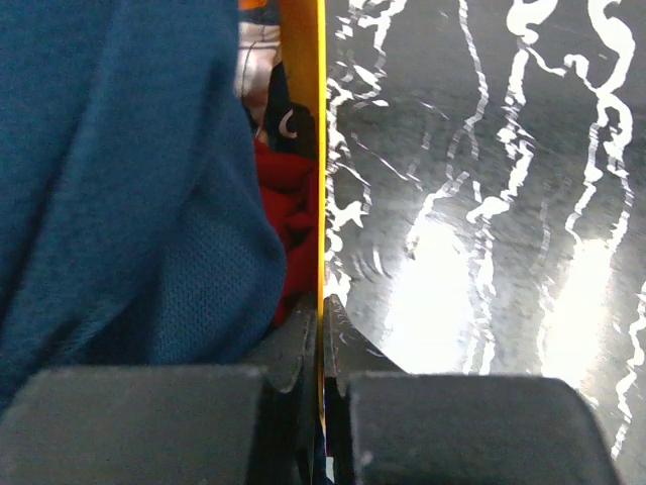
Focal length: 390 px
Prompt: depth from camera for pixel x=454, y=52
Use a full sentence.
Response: The estimated depth of pixel x=454, y=52 from the camera is 20.9 centimeters.

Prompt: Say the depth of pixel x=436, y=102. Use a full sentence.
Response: From the viewpoint of this photo, pixel x=436, y=102 is 21.5 centimeters away.

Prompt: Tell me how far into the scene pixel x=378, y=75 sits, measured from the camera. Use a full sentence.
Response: The depth of pixel x=378, y=75 is 21.4 centimeters.

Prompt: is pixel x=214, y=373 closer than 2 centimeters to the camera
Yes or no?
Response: No.

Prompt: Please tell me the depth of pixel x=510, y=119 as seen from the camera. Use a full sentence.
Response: Pixel x=510, y=119 is at a depth of 21.5 centimeters.

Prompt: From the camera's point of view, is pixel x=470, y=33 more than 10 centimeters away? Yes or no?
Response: Yes.

